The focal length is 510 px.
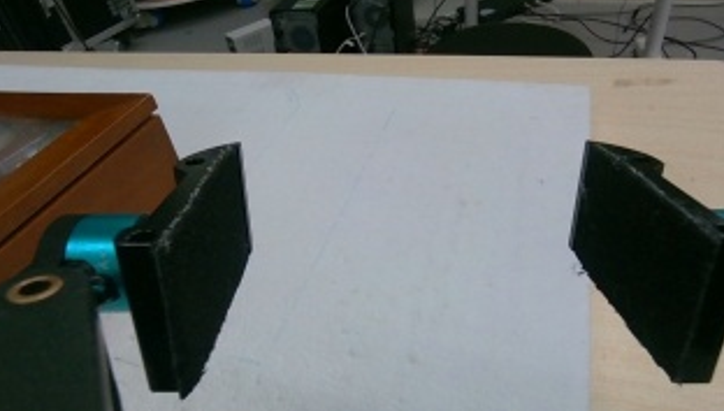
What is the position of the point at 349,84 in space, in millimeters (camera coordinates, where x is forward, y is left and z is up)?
(387, 10, 93)

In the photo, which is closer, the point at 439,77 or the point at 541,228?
the point at 541,228

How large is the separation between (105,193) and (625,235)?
0.755 ft

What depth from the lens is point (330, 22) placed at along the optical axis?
1.611 metres

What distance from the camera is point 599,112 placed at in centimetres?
34.7

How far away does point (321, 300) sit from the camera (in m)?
0.225

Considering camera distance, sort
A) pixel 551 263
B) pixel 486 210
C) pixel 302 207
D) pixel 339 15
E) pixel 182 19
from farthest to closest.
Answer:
1. pixel 182 19
2. pixel 339 15
3. pixel 302 207
4. pixel 486 210
5. pixel 551 263

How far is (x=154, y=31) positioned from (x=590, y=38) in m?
2.081

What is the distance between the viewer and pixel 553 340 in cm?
19.5

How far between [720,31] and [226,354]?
2.249 meters

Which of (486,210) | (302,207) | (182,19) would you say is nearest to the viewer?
(486,210)

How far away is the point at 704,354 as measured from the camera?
0.251ft

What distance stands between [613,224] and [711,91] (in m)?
0.334

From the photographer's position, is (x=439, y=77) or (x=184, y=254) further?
(x=439, y=77)

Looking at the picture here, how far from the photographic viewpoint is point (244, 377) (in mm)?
201

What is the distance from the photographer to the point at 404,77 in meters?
0.386

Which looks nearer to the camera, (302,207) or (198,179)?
(198,179)

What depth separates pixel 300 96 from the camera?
381 millimetres

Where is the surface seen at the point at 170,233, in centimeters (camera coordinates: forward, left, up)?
(7.6, 2.8, -0.4)

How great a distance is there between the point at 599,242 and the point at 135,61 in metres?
0.513

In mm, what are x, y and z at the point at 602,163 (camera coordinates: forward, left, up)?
(99, -48, 8)

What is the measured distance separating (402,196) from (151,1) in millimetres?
2685

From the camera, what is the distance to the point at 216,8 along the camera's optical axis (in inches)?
109.00
